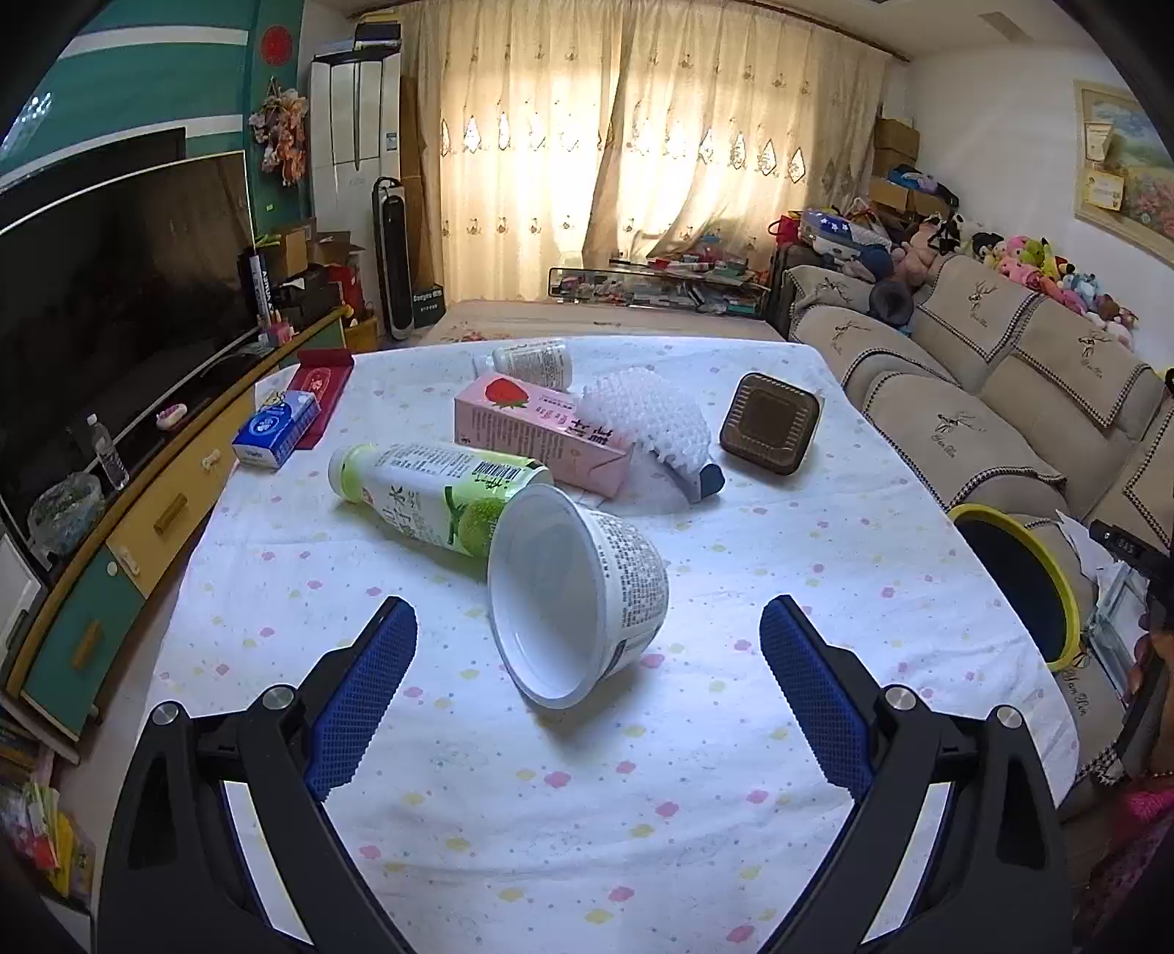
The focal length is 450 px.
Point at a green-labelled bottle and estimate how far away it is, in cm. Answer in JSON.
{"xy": [434, 492], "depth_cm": 22.7}
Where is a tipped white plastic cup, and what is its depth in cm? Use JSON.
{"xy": [580, 588], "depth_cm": 18.2}
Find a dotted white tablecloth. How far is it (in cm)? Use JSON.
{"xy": [514, 793], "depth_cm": 15.6}
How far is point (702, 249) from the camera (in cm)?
249.2
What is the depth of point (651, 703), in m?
0.192
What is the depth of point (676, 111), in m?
1.968
